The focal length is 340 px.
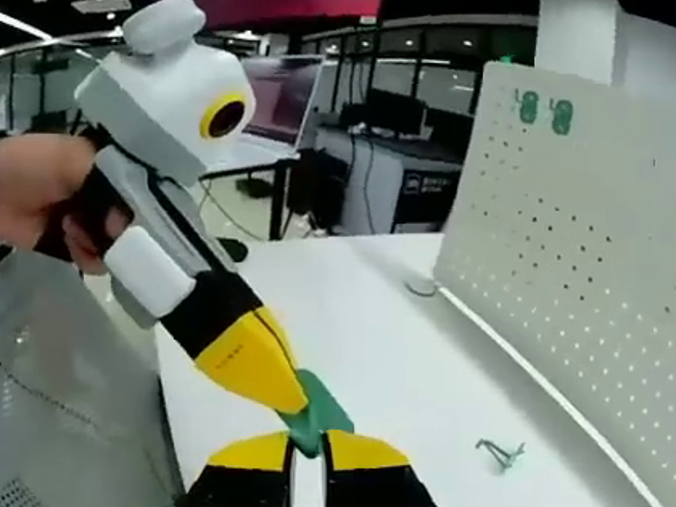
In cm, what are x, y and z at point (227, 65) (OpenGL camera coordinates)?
(-4.5, 8.1, -12.4)

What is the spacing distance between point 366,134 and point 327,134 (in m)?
0.334

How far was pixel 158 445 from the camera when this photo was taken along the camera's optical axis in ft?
0.717

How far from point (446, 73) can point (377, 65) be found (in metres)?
1.239

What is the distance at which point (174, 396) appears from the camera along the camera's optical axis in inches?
10.37

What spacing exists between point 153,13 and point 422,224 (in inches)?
100.21

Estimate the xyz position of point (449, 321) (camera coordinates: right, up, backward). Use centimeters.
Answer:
(16.3, -9.5, -46.7)

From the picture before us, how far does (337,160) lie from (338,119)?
18.67 inches

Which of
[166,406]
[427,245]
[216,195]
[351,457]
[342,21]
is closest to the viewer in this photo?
[351,457]

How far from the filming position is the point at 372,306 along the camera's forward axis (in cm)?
46.5

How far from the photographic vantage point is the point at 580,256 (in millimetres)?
325

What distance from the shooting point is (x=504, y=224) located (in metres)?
0.422

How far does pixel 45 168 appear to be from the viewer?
10.4cm

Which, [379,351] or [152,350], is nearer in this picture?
[152,350]

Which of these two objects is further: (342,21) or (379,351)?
(342,21)

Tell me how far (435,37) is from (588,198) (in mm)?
4445

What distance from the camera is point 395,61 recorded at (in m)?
4.224

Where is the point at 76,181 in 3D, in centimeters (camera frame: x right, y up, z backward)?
(-10.5, 3.2, -10.6)

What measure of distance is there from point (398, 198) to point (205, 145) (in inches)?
88.95

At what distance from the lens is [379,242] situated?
681 millimetres

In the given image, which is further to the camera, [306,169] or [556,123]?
[306,169]

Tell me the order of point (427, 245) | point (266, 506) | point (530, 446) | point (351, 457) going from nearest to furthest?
point (266, 506), point (351, 457), point (530, 446), point (427, 245)

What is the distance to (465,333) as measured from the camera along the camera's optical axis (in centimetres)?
44.5
